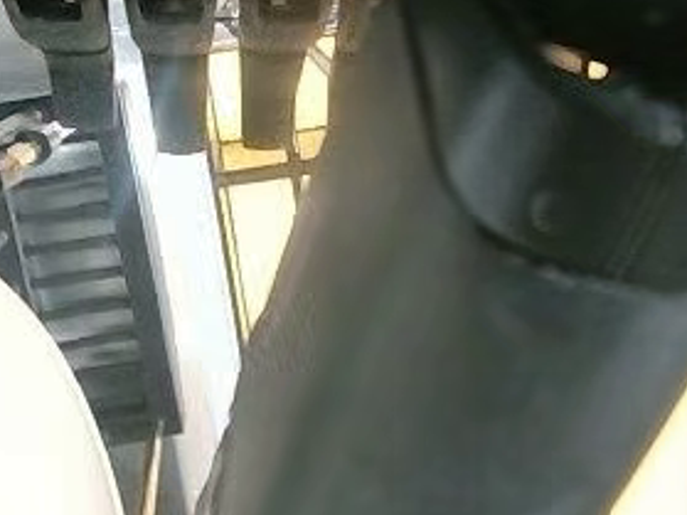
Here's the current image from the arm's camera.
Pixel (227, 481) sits 7.9 centimetres from the camera.
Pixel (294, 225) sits 6.9 centimetres from the camera.
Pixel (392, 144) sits 5.5 centimetres from the camera.
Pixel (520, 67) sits 4.8 centimetres from the camera.
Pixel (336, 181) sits 6.0 centimetres from the camera.
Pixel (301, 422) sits 6.7 centimetres from the camera.
